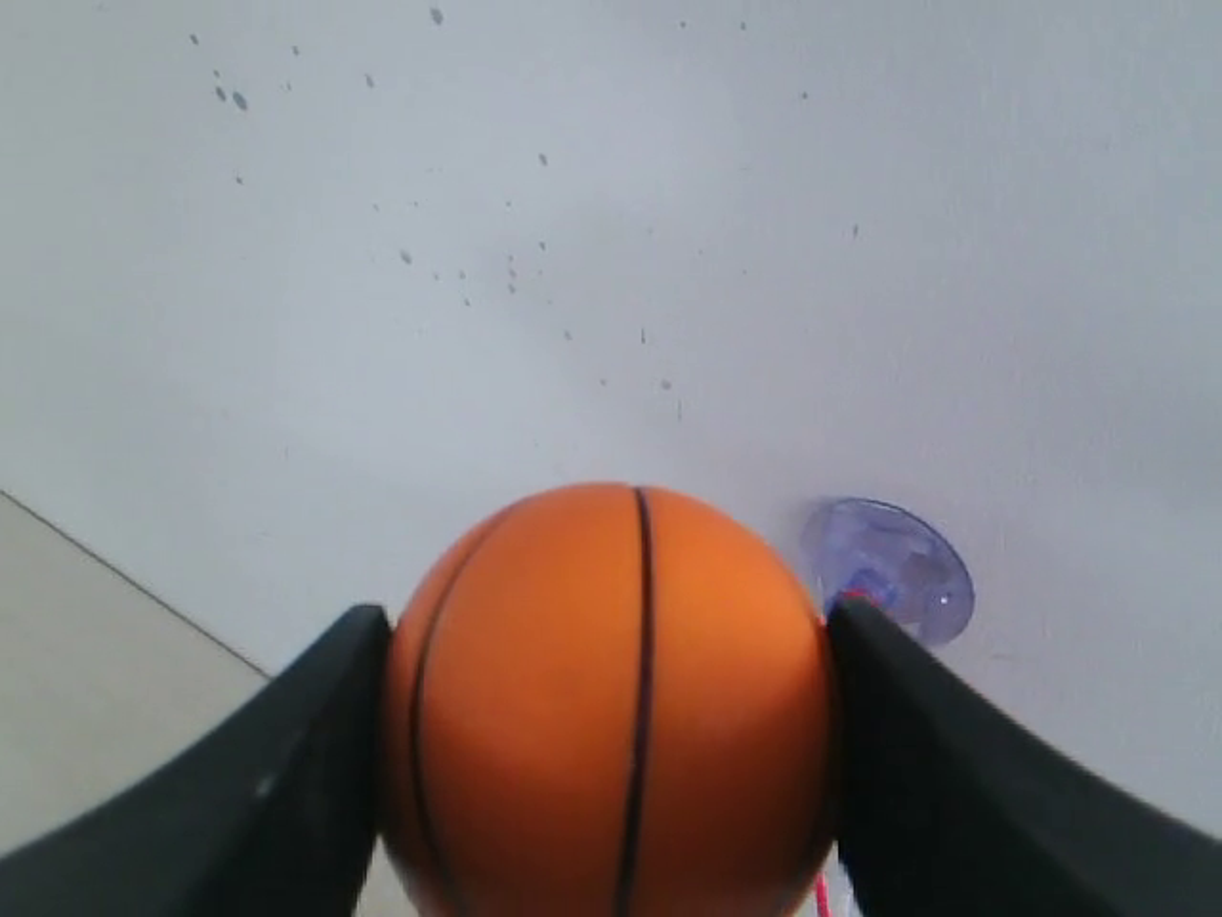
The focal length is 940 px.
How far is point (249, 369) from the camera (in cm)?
34.2
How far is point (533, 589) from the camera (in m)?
0.10
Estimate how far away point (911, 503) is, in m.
0.20
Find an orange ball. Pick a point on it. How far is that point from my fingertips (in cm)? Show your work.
Where the fingertips would meet: at (620, 684), depth ≈ 12.0 cm
Orange ball: at (608, 711), depth ≈ 9.0 cm
Ahead = object depth - fingertip depth = 9.0 - 12.0 = -3.0 cm
Right of the fingertips ≈ -0.2 cm
Down from the fingertips ≈ -0.6 cm
Distance = √(ahead² + right² + down²) = √((-3.0)² + (-0.2)² + (-0.6)²) = 3.1 cm
